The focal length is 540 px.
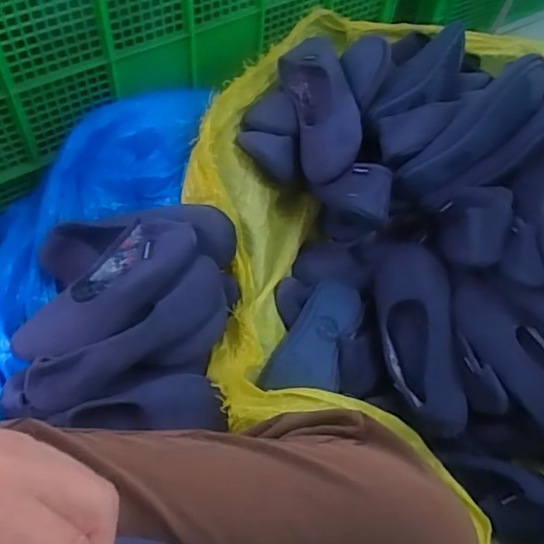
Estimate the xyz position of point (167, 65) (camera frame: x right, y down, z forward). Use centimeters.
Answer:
(-17.3, -34.3, 86.1)

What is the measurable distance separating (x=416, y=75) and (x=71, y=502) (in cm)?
78.7

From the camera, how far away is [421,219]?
873 mm

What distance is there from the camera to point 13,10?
661 mm

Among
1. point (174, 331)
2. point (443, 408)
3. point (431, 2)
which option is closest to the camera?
point (174, 331)

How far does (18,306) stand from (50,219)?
130mm

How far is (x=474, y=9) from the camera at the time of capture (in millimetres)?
1332

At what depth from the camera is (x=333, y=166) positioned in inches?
30.22

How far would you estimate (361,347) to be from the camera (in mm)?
724

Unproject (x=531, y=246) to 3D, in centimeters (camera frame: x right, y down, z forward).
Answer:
(33.8, -3.5, 72.8)

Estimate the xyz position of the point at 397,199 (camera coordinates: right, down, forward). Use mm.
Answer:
(184, -107, 796)

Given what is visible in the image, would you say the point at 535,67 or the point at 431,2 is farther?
the point at 431,2

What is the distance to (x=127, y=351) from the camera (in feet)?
2.043

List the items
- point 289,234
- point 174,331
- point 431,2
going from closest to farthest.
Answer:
point 174,331 → point 289,234 → point 431,2

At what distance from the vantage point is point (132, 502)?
0.279 metres

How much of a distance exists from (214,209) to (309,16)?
1.369 feet

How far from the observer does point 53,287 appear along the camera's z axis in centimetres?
73.0

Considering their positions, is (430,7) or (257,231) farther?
(430,7)

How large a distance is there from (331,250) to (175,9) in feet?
1.478

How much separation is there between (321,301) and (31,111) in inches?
20.76

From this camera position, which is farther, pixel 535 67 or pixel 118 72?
pixel 118 72

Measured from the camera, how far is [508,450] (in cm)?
76.4

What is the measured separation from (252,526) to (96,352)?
38.2 centimetres
